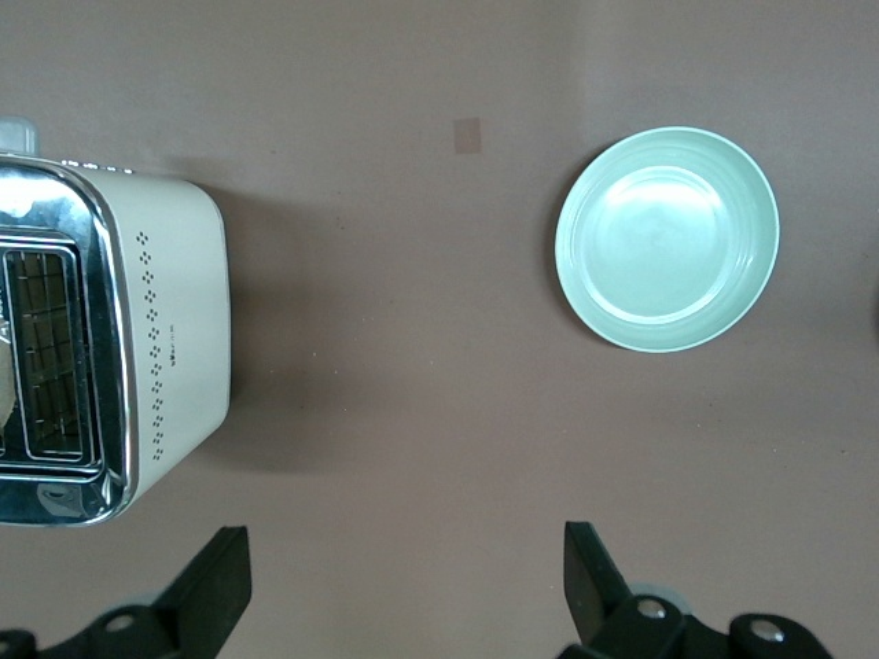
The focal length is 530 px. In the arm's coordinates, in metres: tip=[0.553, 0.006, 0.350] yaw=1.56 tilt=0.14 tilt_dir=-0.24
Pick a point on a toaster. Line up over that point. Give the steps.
Toaster: at (114, 273)
Going straight down, the gripper lands at: (445, 315)
Offset right in the picture ≈ -0.201 m
Offset up in the picture ≈ 0.065 m
Picture right, in the arm's axes = (cos(yaw), sin(yaw)) = (cos(1.56), sin(1.56)) = (0.011, 1.000)
Picture up, in the arm's axes = (-sin(yaw), cos(yaw)) = (-1.000, 0.011)
Move = offset right * picture right + offset up * picture up = -0.201 * (0.011, 1.000) + 0.065 * (-1.000, 0.011) = (-0.067, -0.200) m
New position = tip + move = (0.553, 0.006) + (-0.067, -0.200) = (0.486, -0.194) m
Distance to move = sqrt((-0.067)^2 + (-0.200)^2) = 0.211 m
Lined up before moving (within 0.02 m)? 0.211 >= 0.02, so no
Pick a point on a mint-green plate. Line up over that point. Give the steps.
Mint-green plate: at (666, 236)
Going straight down, the gripper lands at: (445, 315)
Offset right in the picture ≈ 0.204 m
Offset up in the picture ≈ 0.071 m
Picture right, in the arm's axes = (cos(yaw), sin(yaw)) = (cos(1.56), sin(1.56)) = (0.011, 1.000)
Picture up, in the arm's axes = (-sin(yaw), cos(yaw)) = (-1.000, 0.011)
Move = offset right * picture right + offset up * picture up = 0.204 * (0.011, 1.000) + 0.071 * (-1.000, 0.011) = (-0.069, 0.205) m
New position = tip + move = (0.553, 0.006) + (-0.069, 0.205) = (0.484, 0.211) m
Distance to move = sqrt((-0.069)^2 + 0.205^2) = 0.216 m
Lined up before moving (within 0.02 m)? 0.216 >= 0.02, so no
